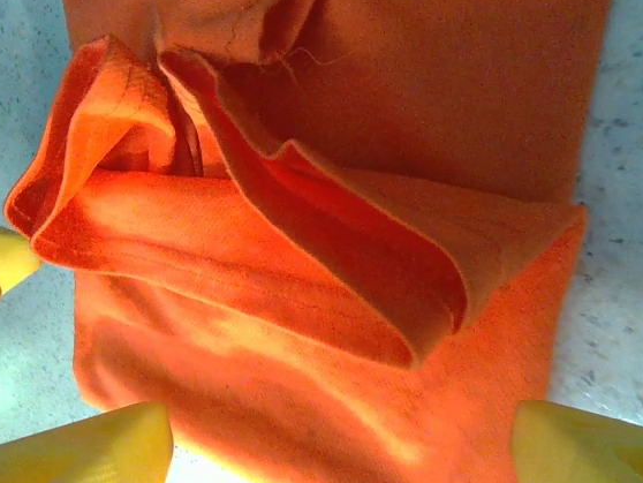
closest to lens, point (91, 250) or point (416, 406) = point (416, 406)
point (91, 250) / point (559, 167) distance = 0.18 m
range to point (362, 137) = 0.14 m
